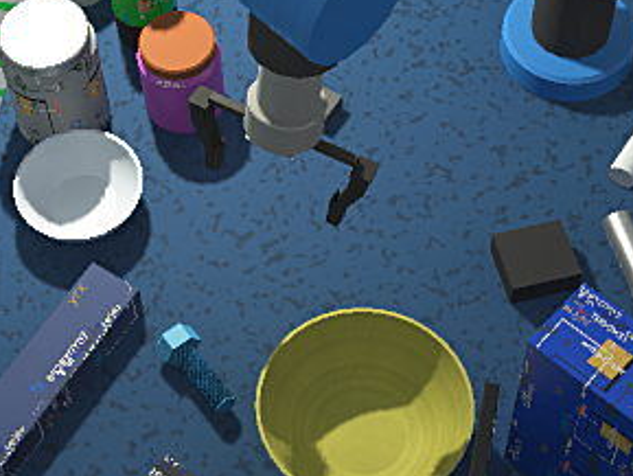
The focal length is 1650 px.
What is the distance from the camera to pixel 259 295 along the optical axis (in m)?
1.427

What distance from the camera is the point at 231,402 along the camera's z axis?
135.9 cm

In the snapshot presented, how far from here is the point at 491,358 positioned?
139.6 centimetres

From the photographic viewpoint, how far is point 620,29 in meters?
1.518

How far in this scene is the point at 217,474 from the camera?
4.415 ft

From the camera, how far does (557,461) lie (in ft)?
4.204

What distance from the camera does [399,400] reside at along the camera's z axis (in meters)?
1.371
